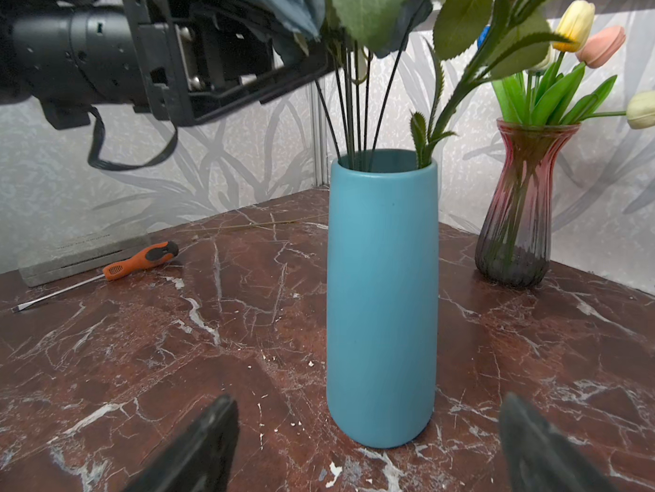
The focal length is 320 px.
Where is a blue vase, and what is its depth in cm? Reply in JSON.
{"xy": [384, 206], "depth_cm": 19.3}
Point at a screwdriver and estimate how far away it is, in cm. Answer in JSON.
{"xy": [158, 253], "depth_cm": 51.3}
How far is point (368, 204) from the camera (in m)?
0.194
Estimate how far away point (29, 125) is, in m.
0.540
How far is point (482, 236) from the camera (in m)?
0.489
